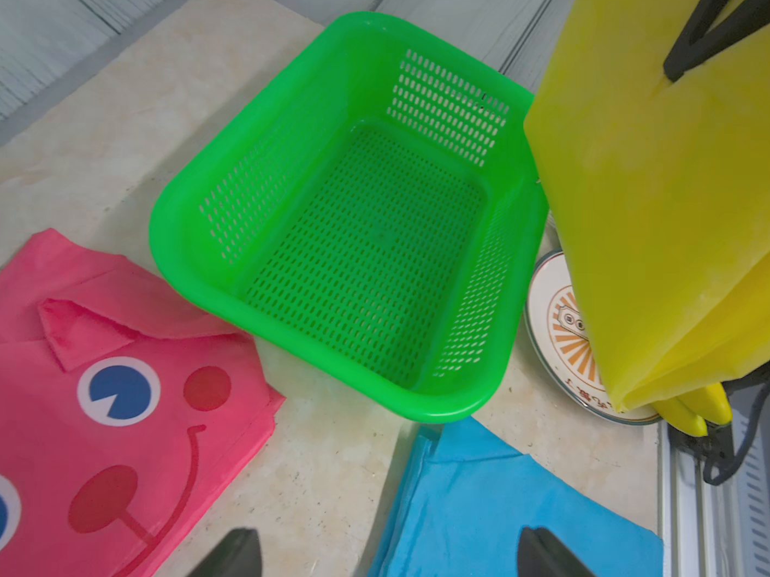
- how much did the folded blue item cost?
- can't tell from the photo
- Am I right that the basket at (239, 209) is wider than 200 millimetres? True or false?
- True.
- Depth of the thing at (692, 209) from the viewer? Answer in millimetres. A rough figure will do. Don't use digits.
- One hundred eighty-one millimetres.
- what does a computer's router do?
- passes data between networks
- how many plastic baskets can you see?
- just one
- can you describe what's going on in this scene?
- an empty green plastic basket with holes in it sits on a pale, stone-look surface. a pink item with a cartoon face and a folded blue item lie near it, and a big yellow sheet-like item with black markings hangs in from the upper right. a round white and orange object is partly hidden beneath the yellow one.
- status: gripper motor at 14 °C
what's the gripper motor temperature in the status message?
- the gripper motor is at 14 °C.
